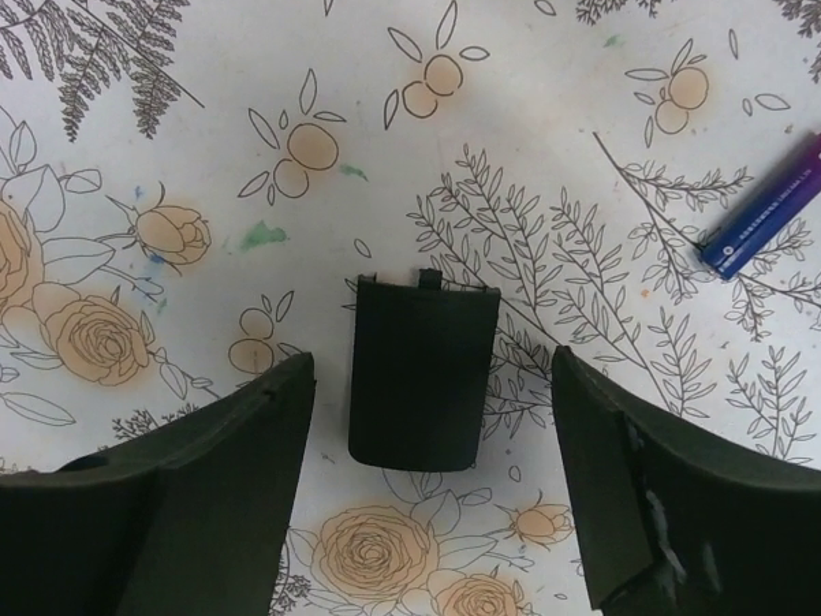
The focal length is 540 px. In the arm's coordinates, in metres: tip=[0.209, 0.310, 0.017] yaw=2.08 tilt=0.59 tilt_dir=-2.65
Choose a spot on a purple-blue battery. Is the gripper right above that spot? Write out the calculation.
Purple-blue battery: pixel (735, 243)
Where the gripper would land: (432, 365)
Offset right in the image ≈ 0.078 m
Offset up in the image ≈ 0.035 m
Image right, in the arm's axes = (cos(yaw), sin(yaw)) = (cos(2.08), sin(2.08)) = (-0.487, 0.873)
Image up, in the arm's axes = (-sin(yaw), cos(yaw)) = (-0.873, -0.487)
Move = offset right × image right + offset up × image up = 0.078 × (-0.487, 0.873) + 0.035 × (-0.873, -0.487) = (-0.069, 0.051) m
Target = tip + move = (0.209, 0.310) + (-0.069, 0.051) = (0.140, 0.361) m
Distance to move = √((-0.069)² + 0.051²) = 0.086 m
Lined up (within 0.02 m)? 0.086 ≥ 0.02, so no
